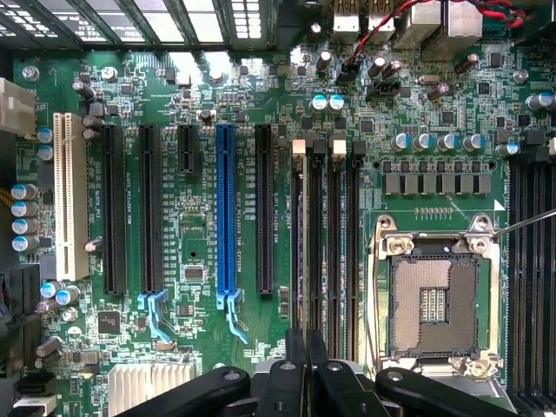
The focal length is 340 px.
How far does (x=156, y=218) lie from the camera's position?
0.613 feet

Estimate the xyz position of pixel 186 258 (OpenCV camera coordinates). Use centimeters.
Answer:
(-5.1, 2.6, 19.0)

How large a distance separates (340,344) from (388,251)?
0.06 metres

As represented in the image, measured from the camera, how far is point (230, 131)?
0.593 ft

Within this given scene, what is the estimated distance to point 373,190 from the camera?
19.2 centimetres

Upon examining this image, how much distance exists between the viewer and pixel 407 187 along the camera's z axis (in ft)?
0.61

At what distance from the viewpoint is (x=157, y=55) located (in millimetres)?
187

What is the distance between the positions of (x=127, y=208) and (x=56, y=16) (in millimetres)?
96

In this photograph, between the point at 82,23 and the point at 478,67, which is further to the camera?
the point at 478,67

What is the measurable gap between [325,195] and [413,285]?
2.80 inches

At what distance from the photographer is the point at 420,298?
19.2 centimetres

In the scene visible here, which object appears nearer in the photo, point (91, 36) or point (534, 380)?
point (91, 36)

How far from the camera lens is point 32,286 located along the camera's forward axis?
0.594 feet

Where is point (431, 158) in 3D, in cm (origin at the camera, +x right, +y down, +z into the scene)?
(8.7, -3.0, 19.2)

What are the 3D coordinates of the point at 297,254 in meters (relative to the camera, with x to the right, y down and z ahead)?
(0.011, 0.024, 0.191)

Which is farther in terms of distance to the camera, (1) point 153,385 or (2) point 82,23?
(1) point 153,385

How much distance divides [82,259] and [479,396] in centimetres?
22.5

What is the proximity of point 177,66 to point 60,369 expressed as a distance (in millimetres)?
181

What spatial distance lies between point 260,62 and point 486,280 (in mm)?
178

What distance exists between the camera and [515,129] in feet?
0.63

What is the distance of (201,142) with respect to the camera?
189mm
